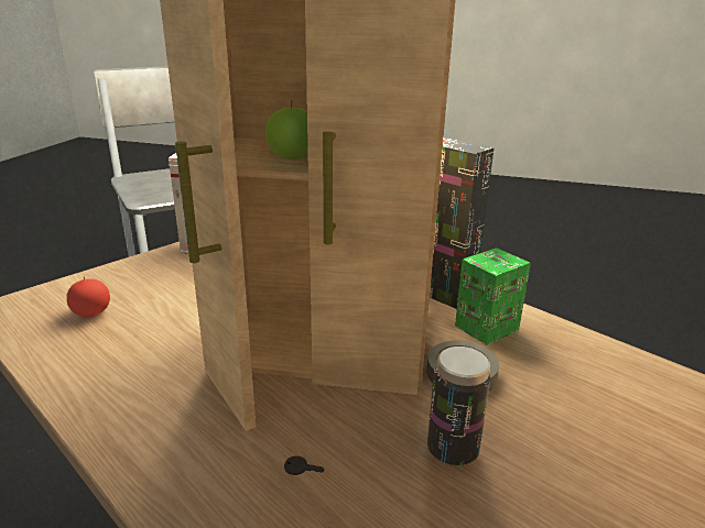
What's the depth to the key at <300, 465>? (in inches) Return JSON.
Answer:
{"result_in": 25.6}
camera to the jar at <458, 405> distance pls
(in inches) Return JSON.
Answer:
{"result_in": 24.1}
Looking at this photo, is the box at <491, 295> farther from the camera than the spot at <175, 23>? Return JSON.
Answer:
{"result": true}
